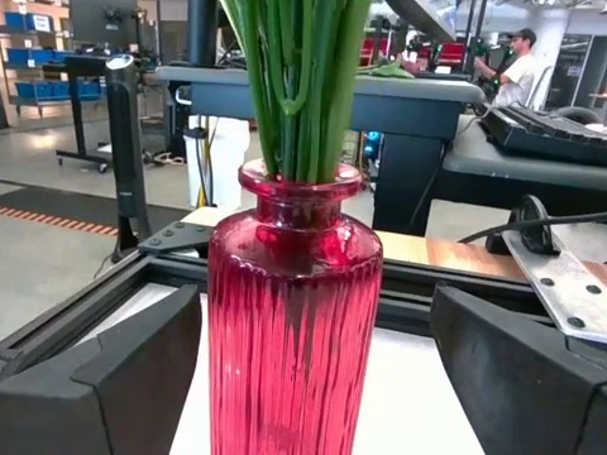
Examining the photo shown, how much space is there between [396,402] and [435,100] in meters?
0.399

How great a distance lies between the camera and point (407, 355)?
249 mm

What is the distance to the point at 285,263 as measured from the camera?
99 millimetres

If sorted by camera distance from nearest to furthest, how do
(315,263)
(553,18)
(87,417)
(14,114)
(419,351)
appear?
(87,417) → (315,263) → (419,351) → (553,18) → (14,114)

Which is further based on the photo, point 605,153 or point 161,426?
point 605,153

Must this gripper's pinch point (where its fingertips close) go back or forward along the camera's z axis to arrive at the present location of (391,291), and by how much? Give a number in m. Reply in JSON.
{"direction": "forward", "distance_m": 0.196}

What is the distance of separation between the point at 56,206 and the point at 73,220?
29.8cm

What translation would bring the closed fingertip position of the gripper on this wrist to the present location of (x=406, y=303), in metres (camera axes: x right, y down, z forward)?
(0.064, 0.031, 0.166)

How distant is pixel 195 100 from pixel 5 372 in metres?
0.512

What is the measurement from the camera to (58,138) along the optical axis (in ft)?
14.432

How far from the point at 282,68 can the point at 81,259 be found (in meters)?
2.245

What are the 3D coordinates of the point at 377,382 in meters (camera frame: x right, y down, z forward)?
(0.040, 0.085, 0.225)

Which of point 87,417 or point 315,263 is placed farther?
point 315,263

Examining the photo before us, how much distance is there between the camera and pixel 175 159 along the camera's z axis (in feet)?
12.772

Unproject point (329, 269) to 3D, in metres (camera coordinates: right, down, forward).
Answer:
(0.006, 0.010, 0.099)

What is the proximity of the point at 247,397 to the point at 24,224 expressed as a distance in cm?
278.9

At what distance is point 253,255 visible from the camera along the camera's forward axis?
10.0 cm

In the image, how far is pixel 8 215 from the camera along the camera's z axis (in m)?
2.448

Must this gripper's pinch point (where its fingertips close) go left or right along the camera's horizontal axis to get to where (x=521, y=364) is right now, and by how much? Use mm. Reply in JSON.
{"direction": "right", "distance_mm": 35}

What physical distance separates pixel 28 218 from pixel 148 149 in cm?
166.8

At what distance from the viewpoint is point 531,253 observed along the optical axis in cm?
35.4

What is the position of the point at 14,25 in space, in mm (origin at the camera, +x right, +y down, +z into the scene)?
(-3372, -2355, 4573)

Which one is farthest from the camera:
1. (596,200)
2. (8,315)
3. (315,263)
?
(8,315)

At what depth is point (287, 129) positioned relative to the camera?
0.098 metres

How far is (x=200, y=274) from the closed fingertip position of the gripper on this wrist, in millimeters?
205

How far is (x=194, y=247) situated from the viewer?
1.078ft
